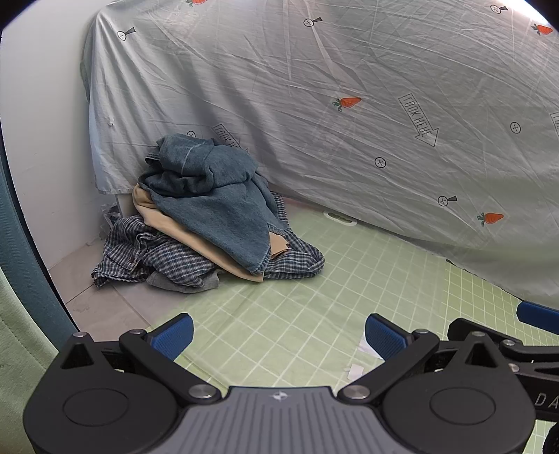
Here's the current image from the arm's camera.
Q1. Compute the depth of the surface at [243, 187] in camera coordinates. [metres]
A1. 0.508 metres

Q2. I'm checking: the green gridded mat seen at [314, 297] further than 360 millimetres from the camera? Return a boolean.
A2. true

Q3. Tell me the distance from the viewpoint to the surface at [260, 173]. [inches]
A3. 27.6 inches

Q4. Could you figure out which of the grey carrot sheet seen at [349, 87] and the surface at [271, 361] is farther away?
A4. the grey carrot sheet seen at [349, 87]

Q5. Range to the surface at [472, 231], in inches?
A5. 20.8 inches

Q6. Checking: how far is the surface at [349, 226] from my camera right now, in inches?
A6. 26.5 inches

